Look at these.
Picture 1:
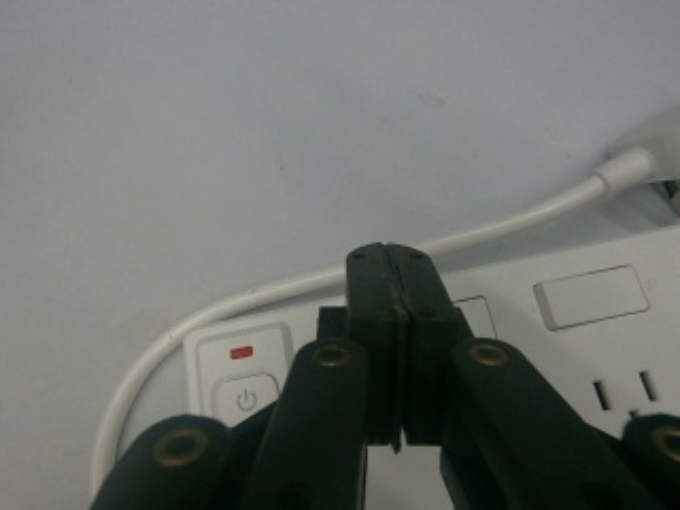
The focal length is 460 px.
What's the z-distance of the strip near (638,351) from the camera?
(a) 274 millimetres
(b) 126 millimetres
(b) 126 millimetres
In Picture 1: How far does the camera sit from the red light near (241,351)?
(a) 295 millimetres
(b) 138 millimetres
(b) 138 millimetres
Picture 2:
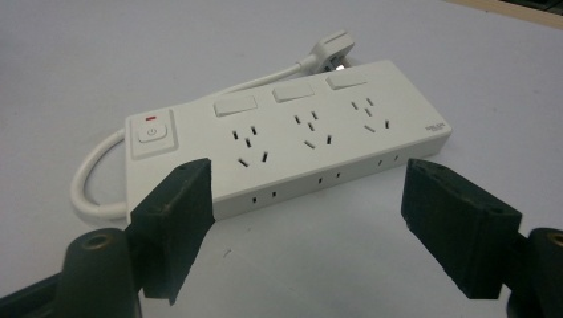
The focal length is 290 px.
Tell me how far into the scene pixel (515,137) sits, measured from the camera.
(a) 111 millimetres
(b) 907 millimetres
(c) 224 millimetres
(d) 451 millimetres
(c) 224 millimetres
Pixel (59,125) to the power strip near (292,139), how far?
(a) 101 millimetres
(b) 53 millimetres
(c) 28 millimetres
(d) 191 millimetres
(d) 191 millimetres
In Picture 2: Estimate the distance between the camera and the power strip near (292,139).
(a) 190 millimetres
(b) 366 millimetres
(a) 190 millimetres
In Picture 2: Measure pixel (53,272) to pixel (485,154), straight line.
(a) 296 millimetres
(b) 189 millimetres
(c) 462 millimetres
(a) 296 millimetres
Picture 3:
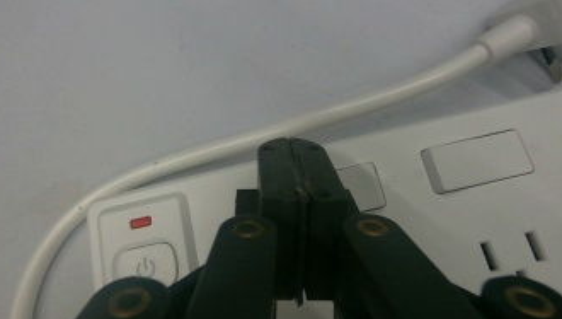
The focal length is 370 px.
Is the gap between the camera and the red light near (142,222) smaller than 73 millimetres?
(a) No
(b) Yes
(a) No
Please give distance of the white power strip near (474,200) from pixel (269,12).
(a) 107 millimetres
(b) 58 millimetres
(a) 107 millimetres
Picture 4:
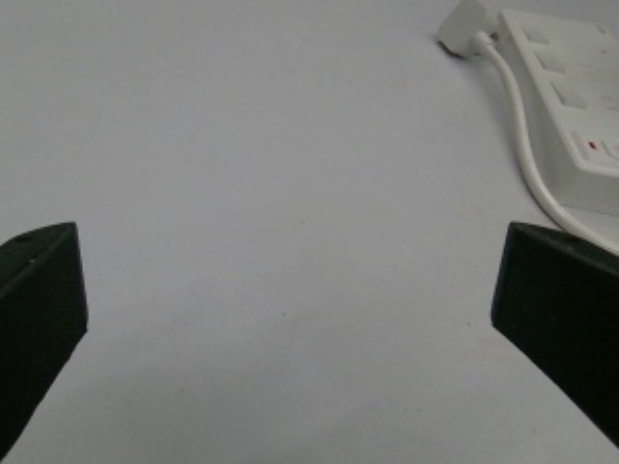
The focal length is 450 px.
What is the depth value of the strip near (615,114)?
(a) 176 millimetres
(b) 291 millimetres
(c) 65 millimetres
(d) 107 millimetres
(b) 291 millimetres
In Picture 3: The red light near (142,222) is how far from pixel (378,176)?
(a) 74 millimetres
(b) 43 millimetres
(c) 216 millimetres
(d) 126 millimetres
(a) 74 millimetres
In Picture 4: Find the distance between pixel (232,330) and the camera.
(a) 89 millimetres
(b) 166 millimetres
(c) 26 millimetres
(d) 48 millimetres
(b) 166 millimetres
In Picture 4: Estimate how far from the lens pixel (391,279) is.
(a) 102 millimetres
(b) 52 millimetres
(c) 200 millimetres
(c) 200 millimetres
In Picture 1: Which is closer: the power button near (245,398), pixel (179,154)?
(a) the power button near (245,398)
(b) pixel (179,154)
(a) the power button near (245,398)
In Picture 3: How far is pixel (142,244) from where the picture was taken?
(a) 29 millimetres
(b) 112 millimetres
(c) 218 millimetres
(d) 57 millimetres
(b) 112 millimetres
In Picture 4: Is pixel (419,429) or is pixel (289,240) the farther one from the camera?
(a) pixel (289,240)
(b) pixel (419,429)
(a) pixel (289,240)
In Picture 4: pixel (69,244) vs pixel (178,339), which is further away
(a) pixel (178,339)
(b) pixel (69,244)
(a) pixel (178,339)
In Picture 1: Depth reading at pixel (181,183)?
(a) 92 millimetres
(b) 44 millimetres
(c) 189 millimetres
(c) 189 millimetres
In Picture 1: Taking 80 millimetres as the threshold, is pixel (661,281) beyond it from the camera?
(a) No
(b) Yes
(b) Yes
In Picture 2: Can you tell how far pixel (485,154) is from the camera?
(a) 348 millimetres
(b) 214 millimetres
(b) 214 millimetres
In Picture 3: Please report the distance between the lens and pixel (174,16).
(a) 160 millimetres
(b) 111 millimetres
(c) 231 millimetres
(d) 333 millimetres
(a) 160 millimetres
